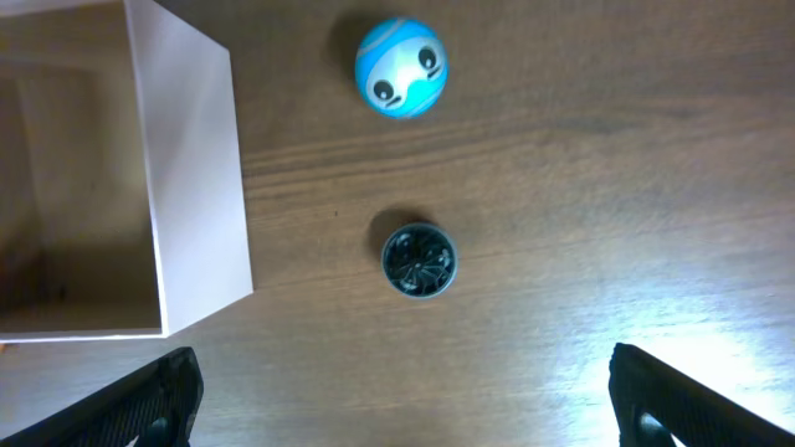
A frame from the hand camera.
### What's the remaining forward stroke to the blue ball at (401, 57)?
Still 0.182 metres.

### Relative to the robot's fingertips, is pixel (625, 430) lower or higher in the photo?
Pixel (625, 430) is lower in the photo.

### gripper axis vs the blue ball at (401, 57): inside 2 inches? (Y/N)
N

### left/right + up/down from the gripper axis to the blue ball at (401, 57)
It's 0.003 metres to the right and 0.061 metres up in the gripper's frame.

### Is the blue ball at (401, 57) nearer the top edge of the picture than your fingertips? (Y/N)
Y.

